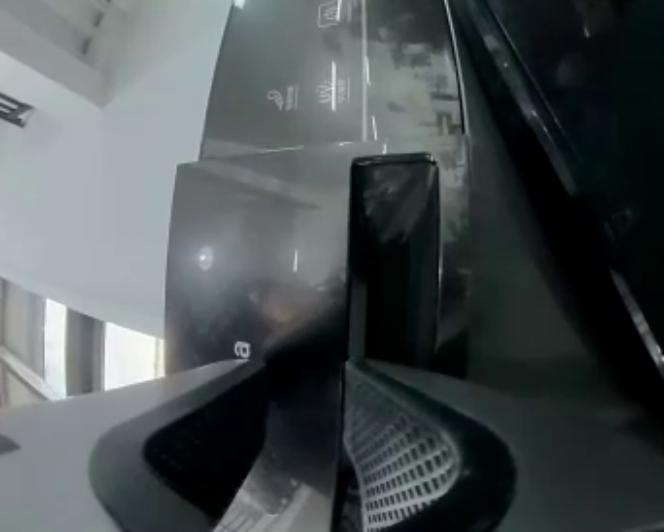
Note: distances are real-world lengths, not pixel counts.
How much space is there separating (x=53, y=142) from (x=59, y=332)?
53.95 inches

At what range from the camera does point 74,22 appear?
1042 millimetres

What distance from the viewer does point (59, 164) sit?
4.304 feet

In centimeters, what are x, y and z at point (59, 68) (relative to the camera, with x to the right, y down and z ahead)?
(-141.2, -96.9, 92.1)

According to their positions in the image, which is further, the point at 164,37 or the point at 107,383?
the point at 107,383

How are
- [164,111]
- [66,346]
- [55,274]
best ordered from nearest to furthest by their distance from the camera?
[164,111] → [55,274] → [66,346]

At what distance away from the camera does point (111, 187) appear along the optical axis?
3.889 feet

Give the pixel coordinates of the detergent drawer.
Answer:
[393, 253]

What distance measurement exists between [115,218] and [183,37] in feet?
3.38

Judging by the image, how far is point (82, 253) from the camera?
1.22 metres

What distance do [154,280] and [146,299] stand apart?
0.10 m

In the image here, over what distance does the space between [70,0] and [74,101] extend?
30.42 inches

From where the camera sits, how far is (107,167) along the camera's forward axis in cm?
120.0

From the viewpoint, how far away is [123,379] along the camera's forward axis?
61.50 inches

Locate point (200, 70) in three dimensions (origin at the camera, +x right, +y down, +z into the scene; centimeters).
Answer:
(-61.2, -90.7, 110.0)

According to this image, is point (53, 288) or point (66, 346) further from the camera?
point (66, 346)

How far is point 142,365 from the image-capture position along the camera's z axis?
1.51 metres

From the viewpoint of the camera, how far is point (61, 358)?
1.65m

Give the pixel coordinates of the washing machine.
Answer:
[319, 47]
